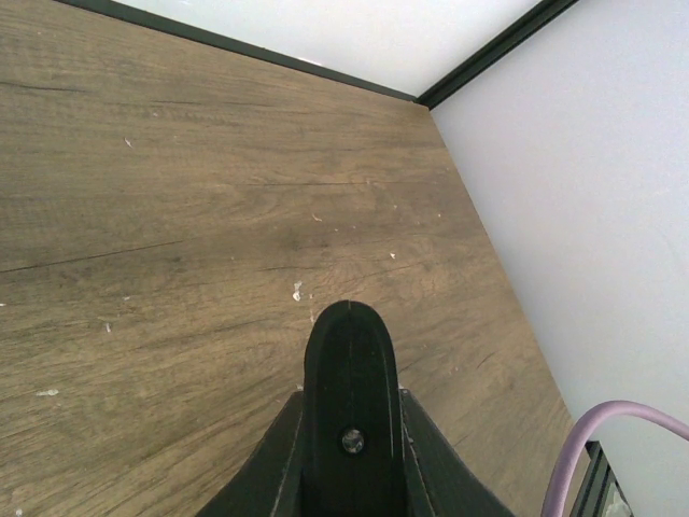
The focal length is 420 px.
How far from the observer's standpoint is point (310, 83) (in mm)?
564

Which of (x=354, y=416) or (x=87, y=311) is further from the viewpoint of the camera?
(x=87, y=311)

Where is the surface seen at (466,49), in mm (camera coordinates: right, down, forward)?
(214, -388, 762)

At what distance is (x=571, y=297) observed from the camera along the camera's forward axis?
0.756m

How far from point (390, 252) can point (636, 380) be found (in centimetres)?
51.9

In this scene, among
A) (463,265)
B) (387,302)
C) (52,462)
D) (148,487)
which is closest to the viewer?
(52,462)

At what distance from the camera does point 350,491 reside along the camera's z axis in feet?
0.224

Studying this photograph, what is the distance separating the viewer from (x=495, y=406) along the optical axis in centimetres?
57.1

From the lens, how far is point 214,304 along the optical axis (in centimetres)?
33.7

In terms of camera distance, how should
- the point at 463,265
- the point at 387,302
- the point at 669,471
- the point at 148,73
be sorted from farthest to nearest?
the point at 669,471 → the point at 463,265 → the point at 387,302 → the point at 148,73

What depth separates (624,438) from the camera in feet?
2.428

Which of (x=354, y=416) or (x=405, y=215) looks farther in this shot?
(x=405, y=215)

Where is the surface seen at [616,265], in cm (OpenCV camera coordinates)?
(45.2, 0.6, 70.6)

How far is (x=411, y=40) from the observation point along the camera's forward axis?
2.187ft

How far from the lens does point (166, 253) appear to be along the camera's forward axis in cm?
32.4

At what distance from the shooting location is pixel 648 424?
714 mm

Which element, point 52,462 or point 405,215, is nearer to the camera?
point 52,462

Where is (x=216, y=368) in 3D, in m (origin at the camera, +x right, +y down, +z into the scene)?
(-0.099, 0.080, 0.317)

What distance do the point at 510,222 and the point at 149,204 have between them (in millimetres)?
665

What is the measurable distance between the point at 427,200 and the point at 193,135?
387 millimetres

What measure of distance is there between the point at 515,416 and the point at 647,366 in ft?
0.946

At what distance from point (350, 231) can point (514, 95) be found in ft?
1.604

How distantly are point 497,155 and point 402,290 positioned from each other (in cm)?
42.8
